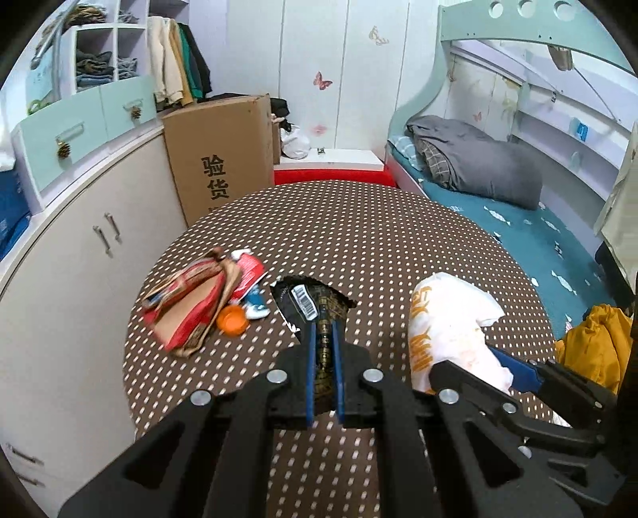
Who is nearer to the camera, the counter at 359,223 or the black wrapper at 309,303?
The black wrapper is closest.
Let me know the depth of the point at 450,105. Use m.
Somewhere near 1.347 metres.
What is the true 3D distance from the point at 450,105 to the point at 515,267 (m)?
I get 1.708 metres.
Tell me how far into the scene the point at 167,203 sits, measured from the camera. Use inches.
Roughly 37.4 inches.
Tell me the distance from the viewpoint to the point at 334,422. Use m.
Close to 0.168 metres.
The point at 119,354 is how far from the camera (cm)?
Around 58.6 centimetres.
